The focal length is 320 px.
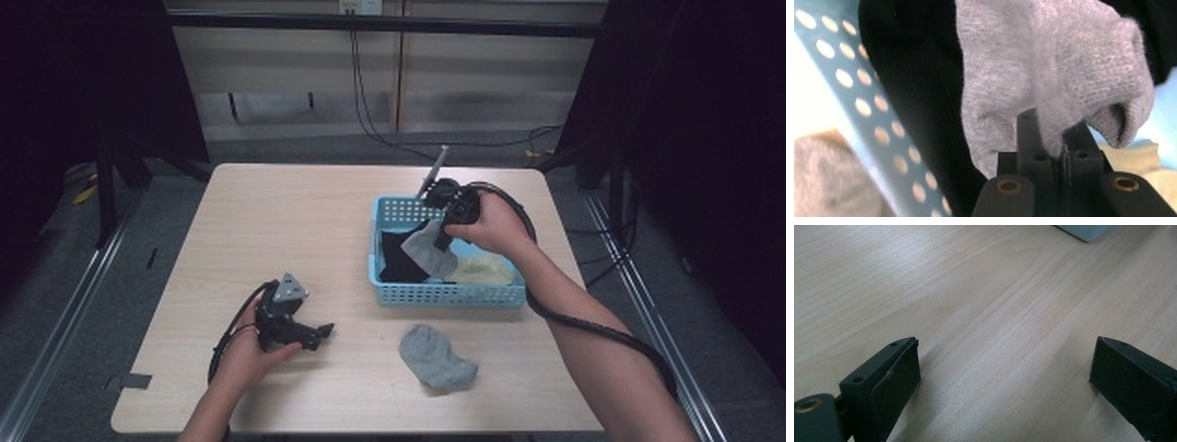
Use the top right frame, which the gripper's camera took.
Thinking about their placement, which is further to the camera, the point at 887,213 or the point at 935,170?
the point at 887,213

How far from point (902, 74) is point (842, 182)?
0.09 meters

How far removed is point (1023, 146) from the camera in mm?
86

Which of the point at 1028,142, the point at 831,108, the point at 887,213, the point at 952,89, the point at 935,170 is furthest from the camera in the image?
the point at 887,213

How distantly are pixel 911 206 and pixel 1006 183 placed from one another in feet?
0.24

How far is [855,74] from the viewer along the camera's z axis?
0.15 m

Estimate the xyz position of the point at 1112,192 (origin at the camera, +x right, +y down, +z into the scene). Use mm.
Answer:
(27, 18, 66)

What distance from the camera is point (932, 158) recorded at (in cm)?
16.5

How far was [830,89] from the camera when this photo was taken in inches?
5.22

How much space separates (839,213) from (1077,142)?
7.43 inches

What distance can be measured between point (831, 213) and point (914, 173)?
0.11 m

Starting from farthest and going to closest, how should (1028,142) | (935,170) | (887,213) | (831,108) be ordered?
(887,213) > (935,170) > (831,108) > (1028,142)

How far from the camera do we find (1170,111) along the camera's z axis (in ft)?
0.62

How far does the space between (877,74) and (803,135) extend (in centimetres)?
9.6

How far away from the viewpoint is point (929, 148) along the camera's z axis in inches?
6.54

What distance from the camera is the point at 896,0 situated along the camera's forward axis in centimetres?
17.1

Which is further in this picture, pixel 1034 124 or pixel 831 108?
pixel 831 108

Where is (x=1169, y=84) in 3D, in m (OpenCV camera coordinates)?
(0.113, -0.015, 0.187)

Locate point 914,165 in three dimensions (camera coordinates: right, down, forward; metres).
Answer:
(-0.032, 0.027, 0.153)

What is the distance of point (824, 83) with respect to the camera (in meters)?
0.13

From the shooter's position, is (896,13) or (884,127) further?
(896,13)

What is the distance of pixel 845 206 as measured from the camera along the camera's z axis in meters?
0.21

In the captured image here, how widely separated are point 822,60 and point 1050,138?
10.1 cm
